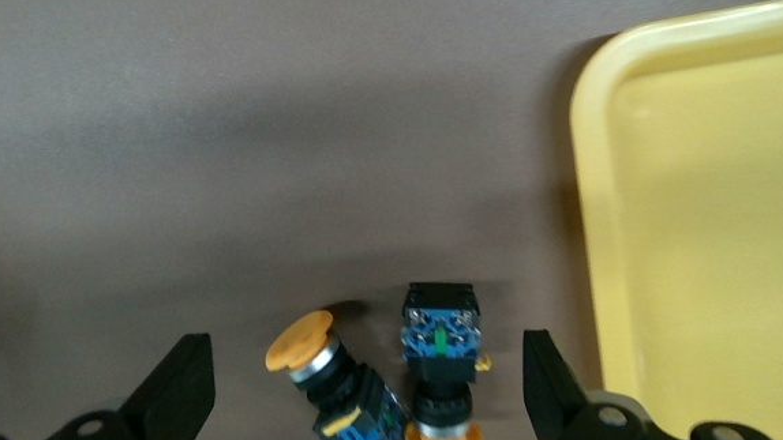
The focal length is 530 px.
length the orange-yellow cap near x=304, y=338 please
[m]
0.04m

